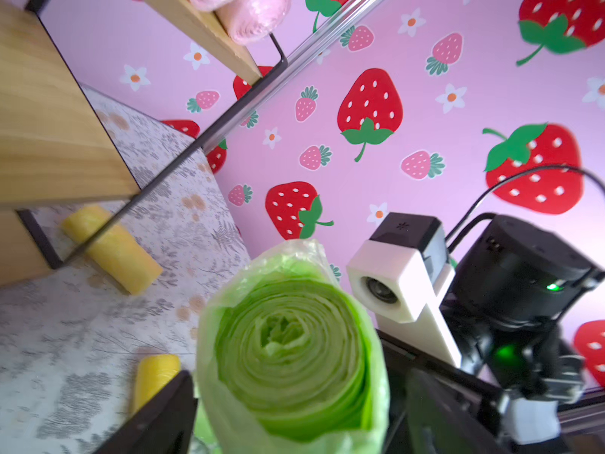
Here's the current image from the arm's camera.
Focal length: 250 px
(1) The gripper should point straight at the pink roll seen at (249, 17). How far must it move in each in-plane direction in inches?
Solution: 1.4 to the left, 5.2 up
(2) From the fingertips, how far forward (along the gripper axis) is the pink roll seen at (249, 17) in inches? Leave out the unit.
Solution: 5.7
(3) With 8 inches more along my pointing direction, would I still be short of the yellow plastic roll seen at (115, 251)?
Solution: Yes.
